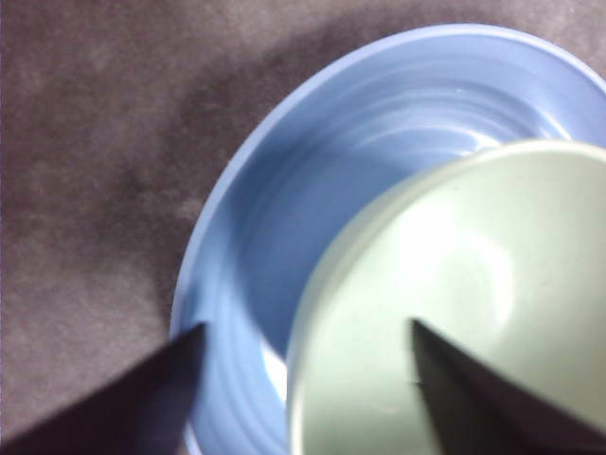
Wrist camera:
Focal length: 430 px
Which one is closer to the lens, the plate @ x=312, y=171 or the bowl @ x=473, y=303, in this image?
the plate
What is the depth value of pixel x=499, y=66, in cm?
14.6 cm
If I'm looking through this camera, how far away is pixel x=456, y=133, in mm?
159 mm
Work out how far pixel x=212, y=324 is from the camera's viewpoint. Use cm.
13.9 cm
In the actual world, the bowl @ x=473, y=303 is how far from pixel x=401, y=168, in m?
0.062 m
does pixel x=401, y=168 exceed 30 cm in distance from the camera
no
